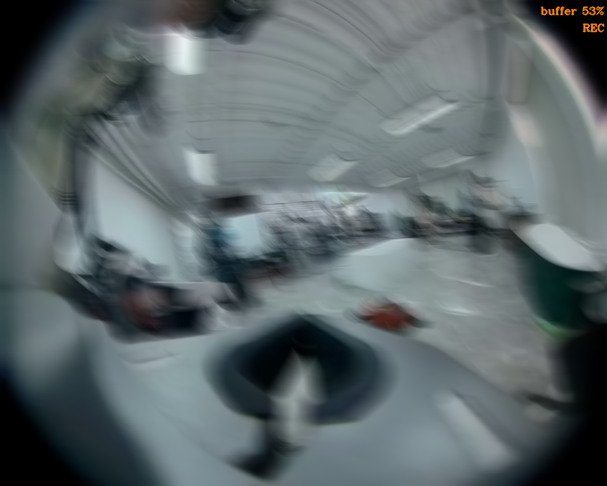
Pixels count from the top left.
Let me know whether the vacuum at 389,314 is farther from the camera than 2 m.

No

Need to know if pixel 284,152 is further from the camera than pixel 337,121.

Yes

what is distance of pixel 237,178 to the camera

3.55 m from the camera.

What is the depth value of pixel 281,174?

Its depth is about 3.53 m.

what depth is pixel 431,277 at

1.76 m from the camera.

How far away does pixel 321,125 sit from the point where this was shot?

I'd say 2.02 m.

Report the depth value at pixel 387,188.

It's 5.08 m away.

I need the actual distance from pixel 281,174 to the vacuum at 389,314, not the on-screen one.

Close to 3.75 m.

